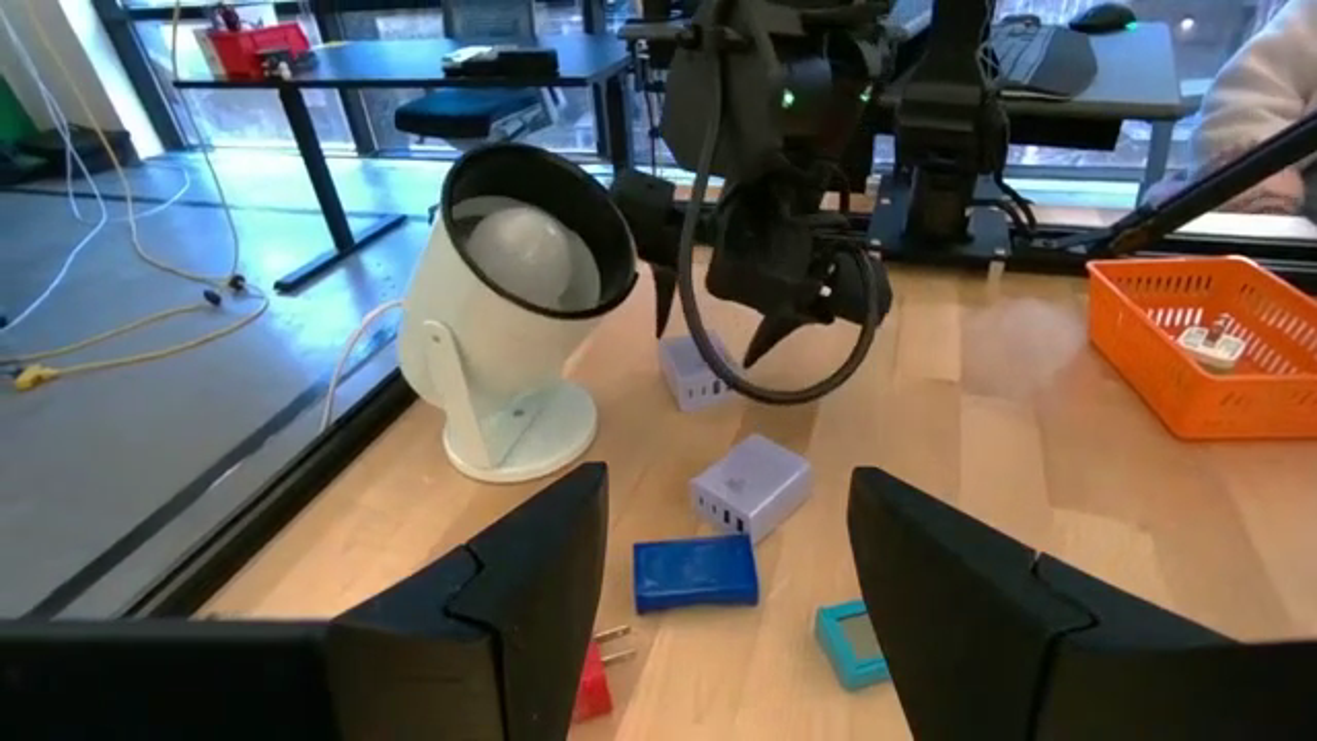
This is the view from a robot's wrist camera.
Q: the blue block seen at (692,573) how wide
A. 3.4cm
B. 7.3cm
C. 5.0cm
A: A
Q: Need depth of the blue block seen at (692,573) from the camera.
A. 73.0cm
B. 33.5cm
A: B
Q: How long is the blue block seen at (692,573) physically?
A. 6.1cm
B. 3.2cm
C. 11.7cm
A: A
